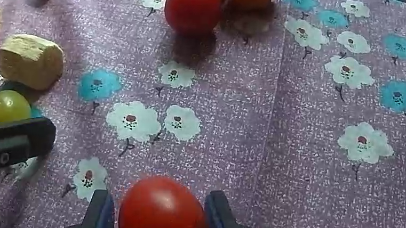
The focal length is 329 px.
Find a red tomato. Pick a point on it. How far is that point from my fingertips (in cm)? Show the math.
Where the fingertips would meet: pixel (157, 205), depth ≈ 12.9 cm
Red tomato: pixel (162, 221), depth ≈ 10.1 cm
Forward = object depth - fingertip depth = 10.1 - 12.9 = -2.8 cm
Right of the fingertips ≈ 0.1 cm
Down from the fingertips ≈ -0.3 cm
Straight-line distance = sqrt(forward^2 + right^2 + down^2) = sqrt((-2.8)^2 + 0.1^2 + (-0.3)^2) = 2.8 cm
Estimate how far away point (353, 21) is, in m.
0.172
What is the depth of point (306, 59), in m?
0.161
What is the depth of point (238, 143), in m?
0.141
